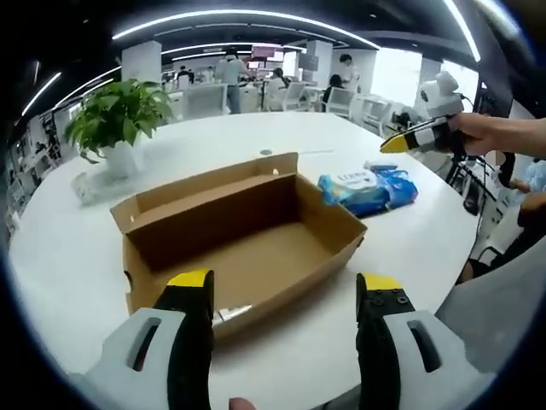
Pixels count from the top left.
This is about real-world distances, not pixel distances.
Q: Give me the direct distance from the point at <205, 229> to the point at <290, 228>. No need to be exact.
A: 15 cm
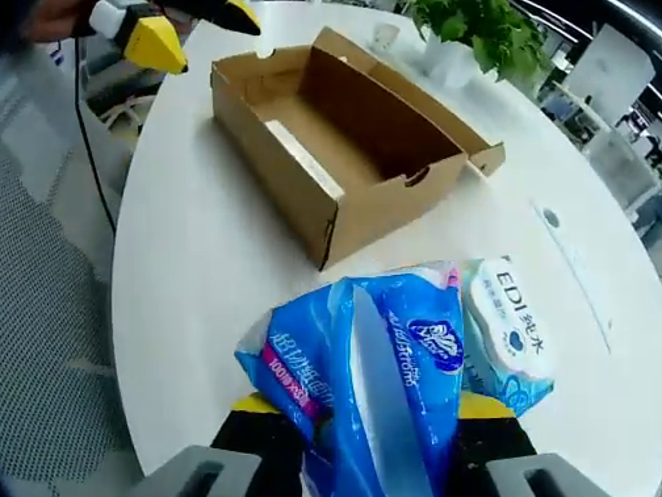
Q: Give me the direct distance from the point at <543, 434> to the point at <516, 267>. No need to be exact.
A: 20 cm
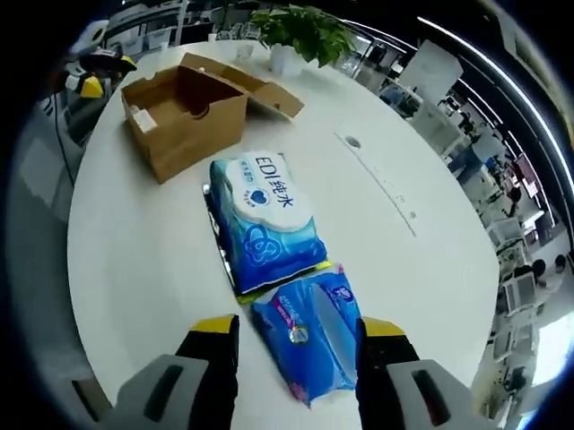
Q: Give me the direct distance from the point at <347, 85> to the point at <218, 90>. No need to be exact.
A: 75 cm
